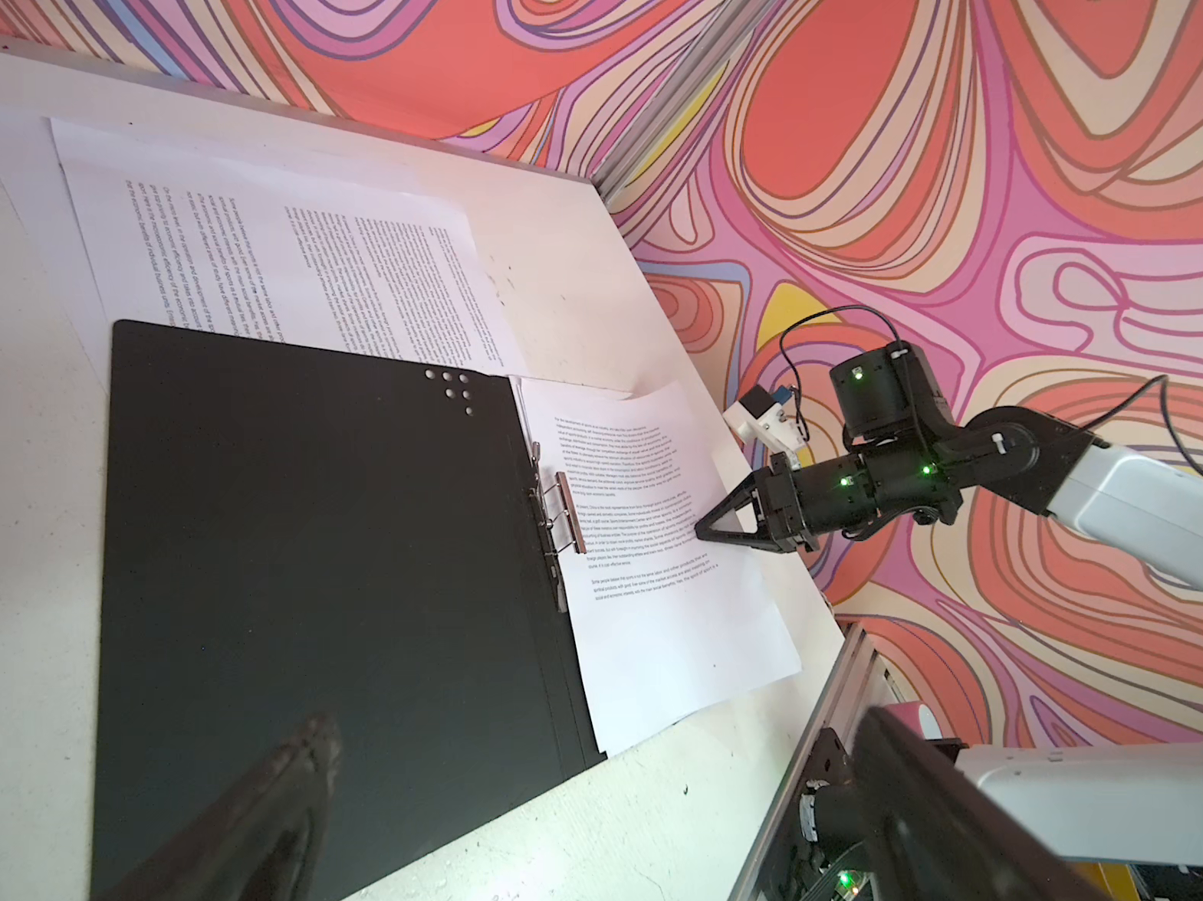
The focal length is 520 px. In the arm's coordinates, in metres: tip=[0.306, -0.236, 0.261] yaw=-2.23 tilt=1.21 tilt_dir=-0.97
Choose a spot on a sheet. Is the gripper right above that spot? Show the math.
Sheet: at (676, 620)
Where the gripper would land: (264, 817)
Error right in the image ≈ 0.304 m
Error up in the image ≈ 0.152 m
Image right, in the arm's axes = (cos(yaw), sin(yaw)) = (cos(-2.23), sin(-2.23)) = (-0.612, -0.790)
Image up, in the arm's axes = (-sin(yaw), cos(yaw)) = (0.790, -0.612)
Move = error right · image right + error up · image up = 0.304 · (-0.612, -0.790) + 0.152 · (0.790, -0.612) = (-0.066, -0.333) m
Target = tip + move = (0.306, -0.236) + (-0.066, -0.333) = (0.240, -0.569) m
Length of the move = √((-0.066)² + (-0.333)²) = 0.339 m
Lined up (within 0.02 m)? 0.339 ≥ 0.02, so no
